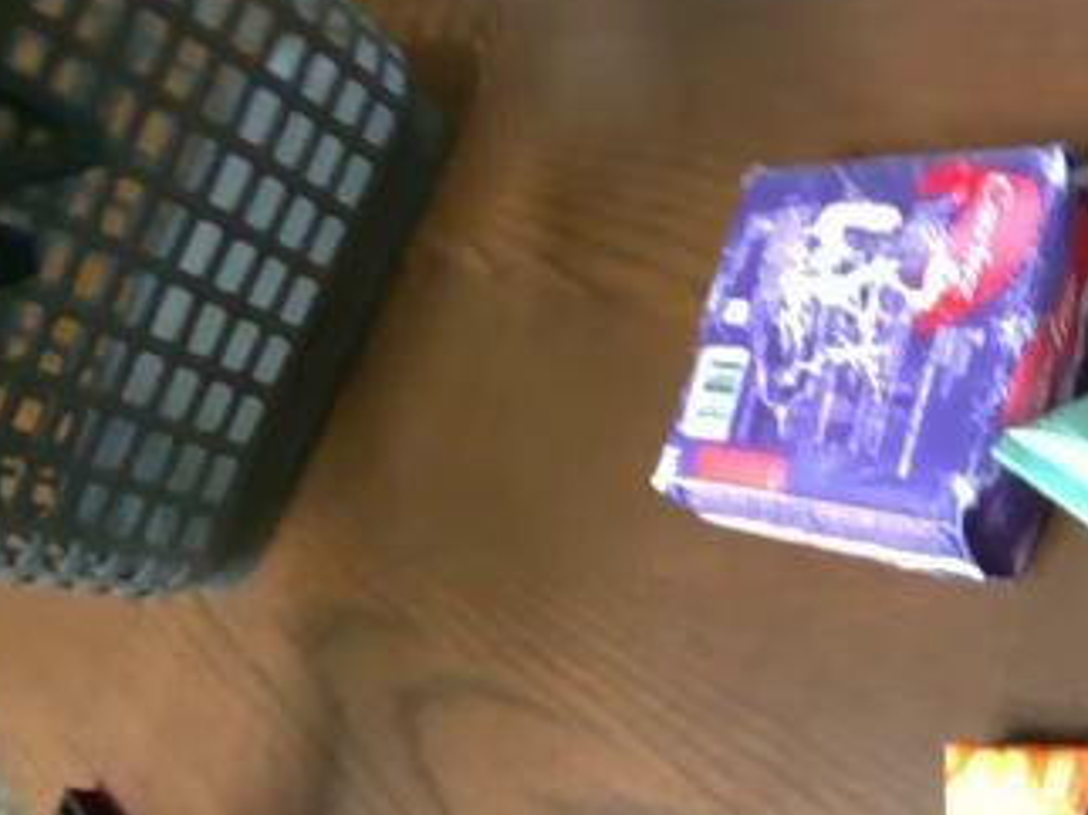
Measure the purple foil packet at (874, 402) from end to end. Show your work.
True size ≈ 13.0 cm
Opposite edges: (835, 548), (942, 156)
Apparent size = √((942 − 835)² + (548 − 156)²) = 406 px
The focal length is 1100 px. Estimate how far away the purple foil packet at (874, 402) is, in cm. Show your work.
Distance from the camera = focal length × true size / apparent size = 1100 × 13.0 / 406 = 35.2 cm
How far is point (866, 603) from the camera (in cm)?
38.7
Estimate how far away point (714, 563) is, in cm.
43.5
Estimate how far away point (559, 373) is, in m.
0.52
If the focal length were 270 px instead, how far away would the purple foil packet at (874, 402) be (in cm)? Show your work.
Distance from the camera = focal length × true size / apparent size = 270 × 13.0 / 406 = 8.6 cm
